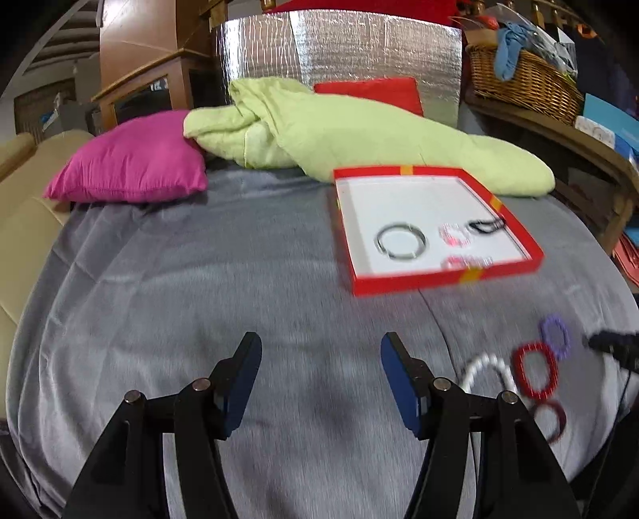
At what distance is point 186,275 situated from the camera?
0.912ft

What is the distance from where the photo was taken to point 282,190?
0.457 meters

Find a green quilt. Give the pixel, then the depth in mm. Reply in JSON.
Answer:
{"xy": [360, 136], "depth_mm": 377}

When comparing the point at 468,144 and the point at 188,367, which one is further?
the point at 468,144

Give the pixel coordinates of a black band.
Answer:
(487, 226)

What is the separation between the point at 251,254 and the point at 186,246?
119mm

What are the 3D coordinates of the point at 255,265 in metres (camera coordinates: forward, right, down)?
(0.284, -0.076, -0.010)

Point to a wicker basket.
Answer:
[523,80]

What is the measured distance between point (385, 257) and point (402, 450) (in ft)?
0.682

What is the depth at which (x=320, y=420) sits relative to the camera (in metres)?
0.156

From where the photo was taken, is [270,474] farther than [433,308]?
No

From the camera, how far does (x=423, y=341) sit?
198mm

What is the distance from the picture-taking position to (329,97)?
0.388 m

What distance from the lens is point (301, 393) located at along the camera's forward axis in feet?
0.563

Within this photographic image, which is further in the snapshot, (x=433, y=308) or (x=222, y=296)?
(x=222, y=296)

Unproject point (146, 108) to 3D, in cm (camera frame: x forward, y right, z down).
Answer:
(56.5, -62.7, -60.1)

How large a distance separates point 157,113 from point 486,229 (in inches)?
31.30

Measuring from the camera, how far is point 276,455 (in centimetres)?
13.8

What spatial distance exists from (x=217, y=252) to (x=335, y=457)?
0.276 meters

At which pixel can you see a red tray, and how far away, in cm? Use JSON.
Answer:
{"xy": [519, 236], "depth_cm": 26.7}

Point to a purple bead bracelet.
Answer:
[554,333]

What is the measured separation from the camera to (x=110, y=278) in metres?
0.297

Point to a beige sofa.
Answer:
[24, 224]
